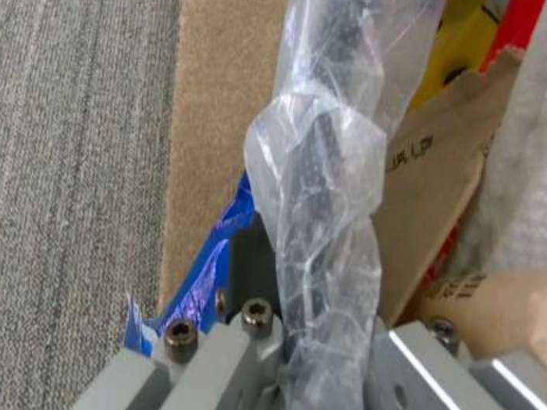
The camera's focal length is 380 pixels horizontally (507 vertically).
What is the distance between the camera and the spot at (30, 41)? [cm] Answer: 43.3 centimeters.
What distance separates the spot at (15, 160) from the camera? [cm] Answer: 39.1 centimeters.
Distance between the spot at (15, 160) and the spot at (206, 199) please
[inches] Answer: 8.2 inches.
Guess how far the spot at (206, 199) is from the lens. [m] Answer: 0.408 meters.
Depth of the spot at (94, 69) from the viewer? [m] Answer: 0.437 meters.
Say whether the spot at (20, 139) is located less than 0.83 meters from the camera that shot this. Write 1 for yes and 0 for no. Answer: 1
